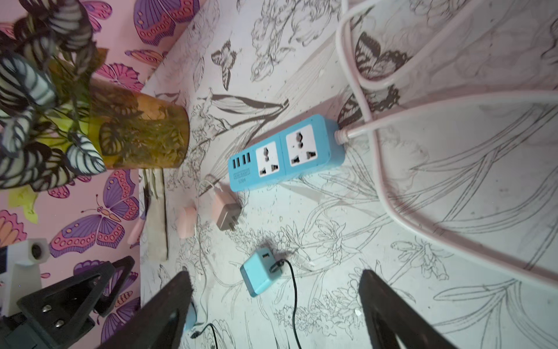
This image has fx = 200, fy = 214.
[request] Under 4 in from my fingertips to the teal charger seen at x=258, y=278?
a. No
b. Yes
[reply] a.
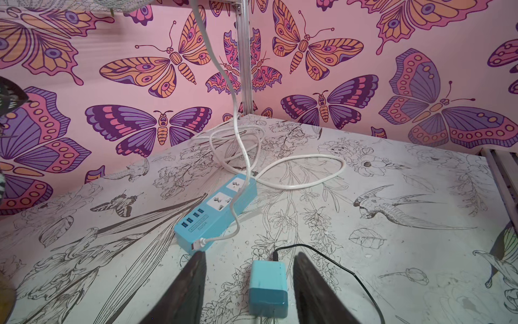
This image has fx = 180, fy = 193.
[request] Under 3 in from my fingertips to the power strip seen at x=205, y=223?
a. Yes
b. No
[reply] b.
